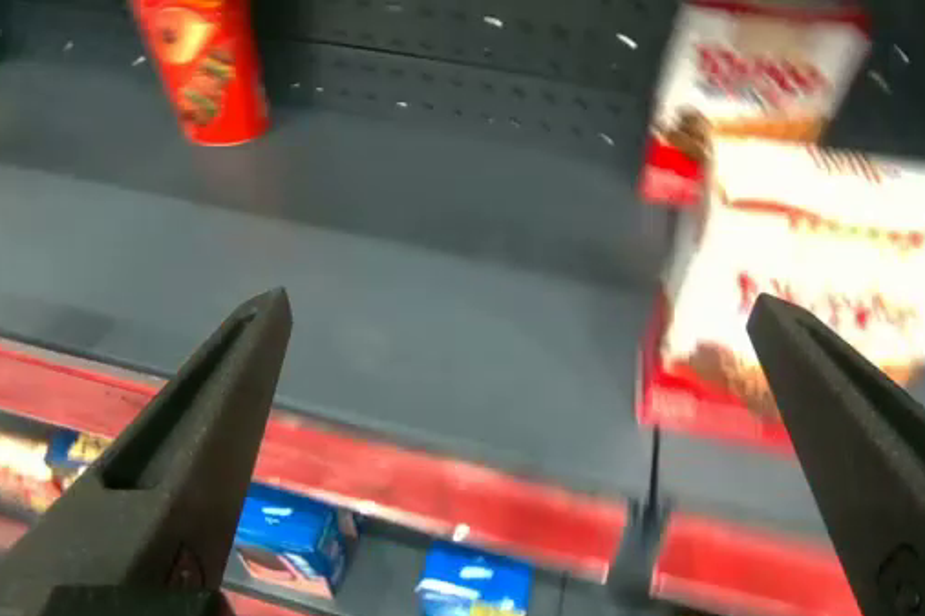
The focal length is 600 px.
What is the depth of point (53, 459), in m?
0.569
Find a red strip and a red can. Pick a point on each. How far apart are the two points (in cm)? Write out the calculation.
Red strip: pixel (531, 520), depth ≈ 29.6 cm
Red can: pixel (198, 30), depth ≈ 41.0 cm
Gap in the image plane ≈ 37.0 cm
Depth gap = 41.0 - 29.6 = 11.4 cm
Distance = √(gap in the image plane² + depth gap²) = √(37.0² + 11.4²) = 38.7 cm
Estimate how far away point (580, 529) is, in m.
0.291
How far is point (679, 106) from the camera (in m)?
0.406
